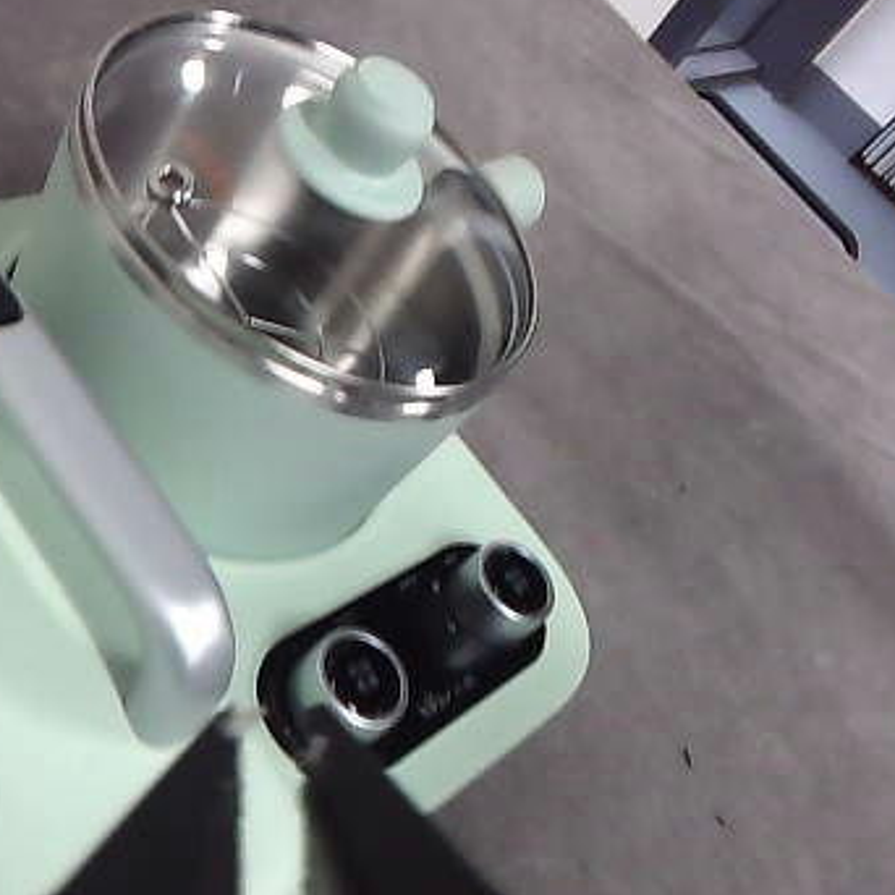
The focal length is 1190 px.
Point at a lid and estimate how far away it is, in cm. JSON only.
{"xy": [286, 192], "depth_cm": 34.8}
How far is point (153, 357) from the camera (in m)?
0.326
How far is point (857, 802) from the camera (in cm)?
53.7
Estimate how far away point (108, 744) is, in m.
0.292
